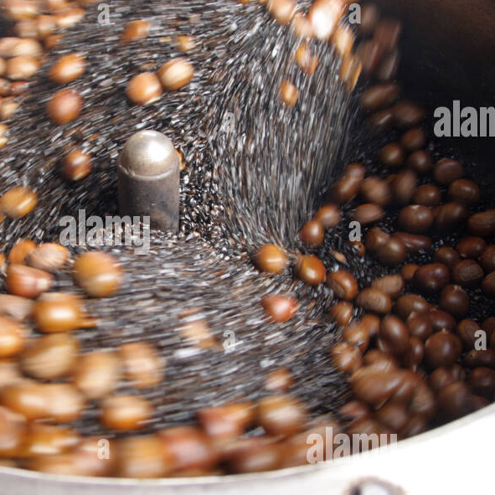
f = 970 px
The estimated width of the metal spindle cap at (149, 179) is 5.5 cm.
The camera is separated from the metal spindle cap at (149, 179) by 83.8 cm.
